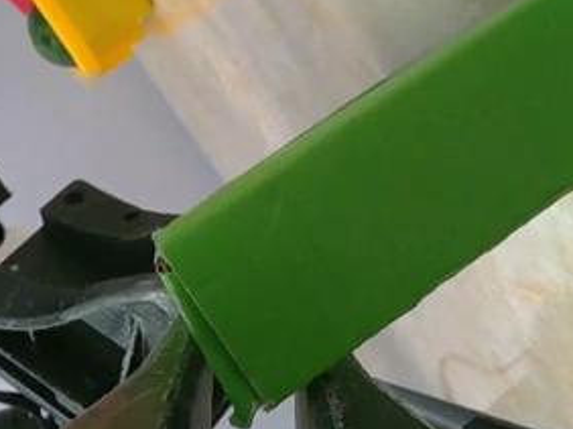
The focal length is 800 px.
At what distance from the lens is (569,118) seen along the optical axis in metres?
0.113

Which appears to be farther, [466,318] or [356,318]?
[466,318]

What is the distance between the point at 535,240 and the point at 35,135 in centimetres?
71.8

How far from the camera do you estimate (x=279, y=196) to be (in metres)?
0.110

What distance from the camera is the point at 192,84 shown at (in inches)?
23.01

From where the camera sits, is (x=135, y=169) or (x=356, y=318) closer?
(x=356, y=318)

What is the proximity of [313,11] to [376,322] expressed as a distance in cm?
16.3

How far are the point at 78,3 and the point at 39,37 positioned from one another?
11.3cm

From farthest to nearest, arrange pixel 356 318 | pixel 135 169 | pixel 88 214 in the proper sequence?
pixel 135 169
pixel 88 214
pixel 356 318

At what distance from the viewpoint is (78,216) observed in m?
0.301

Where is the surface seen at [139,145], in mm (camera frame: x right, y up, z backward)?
(-157, 74, -848)

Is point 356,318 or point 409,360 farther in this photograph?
point 409,360

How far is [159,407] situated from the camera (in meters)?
0.094

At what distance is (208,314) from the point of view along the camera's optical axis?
0.109 m

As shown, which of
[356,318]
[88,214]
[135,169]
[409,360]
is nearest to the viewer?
[356,318]

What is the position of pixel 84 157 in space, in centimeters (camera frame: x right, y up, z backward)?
(-21.4, 6.0, -84.3)

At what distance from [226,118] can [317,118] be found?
0.216 meters

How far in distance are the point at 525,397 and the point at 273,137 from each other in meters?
0.197

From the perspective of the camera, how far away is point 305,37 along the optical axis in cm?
27.9

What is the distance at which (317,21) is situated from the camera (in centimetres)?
25.7

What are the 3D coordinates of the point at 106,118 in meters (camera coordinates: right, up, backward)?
(-0.192, 0.102, -0.849)

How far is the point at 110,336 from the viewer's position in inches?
9.86

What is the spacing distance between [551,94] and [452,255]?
27 millimetres
